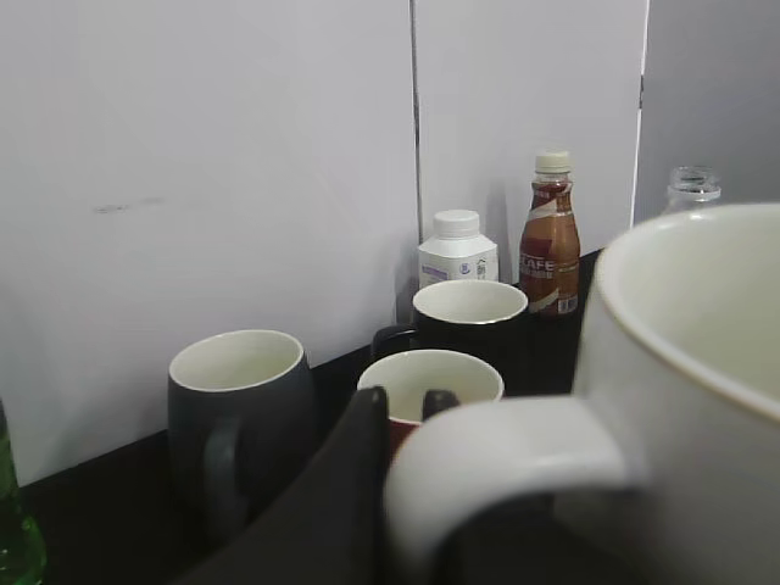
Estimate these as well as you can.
[INFO] required jaw opening for the bottle located at [551, 240] (centimetres): 5.0
[INFO] the bottle located at [551, 240] len (centimetres): 15.6
[INFO] front-most of the bottle located at [551, 240], the handle located at [226, 505]: handle
[INFO] depth at the cup located at [241, 413] (centimetres): 31.9
